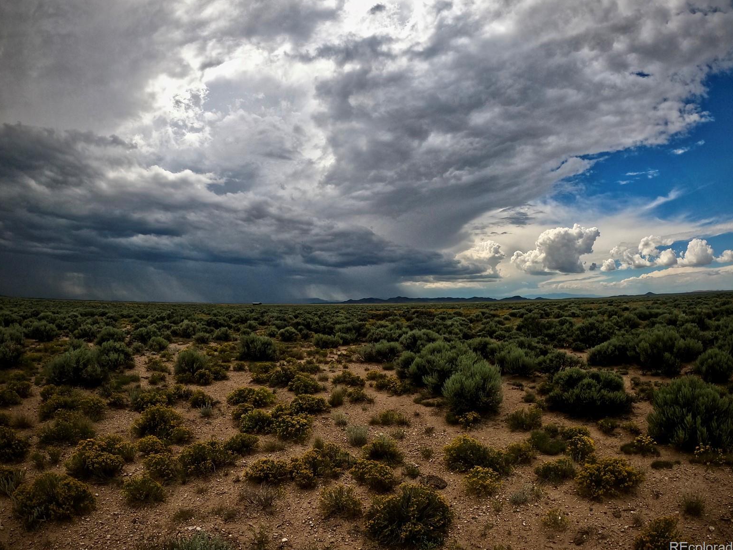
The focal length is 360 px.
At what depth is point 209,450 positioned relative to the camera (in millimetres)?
8814

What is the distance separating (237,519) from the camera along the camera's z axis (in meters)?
6.78

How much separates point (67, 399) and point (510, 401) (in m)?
14.7

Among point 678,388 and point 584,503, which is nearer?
point 584,503

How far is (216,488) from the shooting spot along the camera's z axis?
780 cm

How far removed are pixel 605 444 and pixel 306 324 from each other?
26305 millimetres

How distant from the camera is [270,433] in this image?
10.6 metres

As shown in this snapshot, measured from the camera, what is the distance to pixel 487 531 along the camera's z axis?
6.37 meters

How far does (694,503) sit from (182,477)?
398 inches

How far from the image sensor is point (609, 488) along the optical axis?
6.99 m

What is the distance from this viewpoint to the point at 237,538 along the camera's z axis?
630 cm

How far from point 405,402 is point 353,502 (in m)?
6.62

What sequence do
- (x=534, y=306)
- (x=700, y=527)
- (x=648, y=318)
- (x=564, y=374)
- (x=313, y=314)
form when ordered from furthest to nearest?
(x=534, y=306) → (x=313, y=314) → (x=648, y=318) → (x=564, y=374) → (x=700, y=527)

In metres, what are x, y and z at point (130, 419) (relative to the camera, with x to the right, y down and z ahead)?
(-7.28, 4.49, 11.06)

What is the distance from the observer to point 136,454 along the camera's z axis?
898cm

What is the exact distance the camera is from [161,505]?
23.6 ft

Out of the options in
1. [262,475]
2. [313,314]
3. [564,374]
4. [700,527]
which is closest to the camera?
[700,527]

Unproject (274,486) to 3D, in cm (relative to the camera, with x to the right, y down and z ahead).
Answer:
(-203, 470, 788)

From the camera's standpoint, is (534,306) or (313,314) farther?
(534,306)

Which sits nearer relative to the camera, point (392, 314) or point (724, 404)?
point (724, 404)

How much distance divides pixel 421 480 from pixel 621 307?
40.3 m

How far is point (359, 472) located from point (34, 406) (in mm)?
10746

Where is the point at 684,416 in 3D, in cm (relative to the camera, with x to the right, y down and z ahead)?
(770, 345, 861)
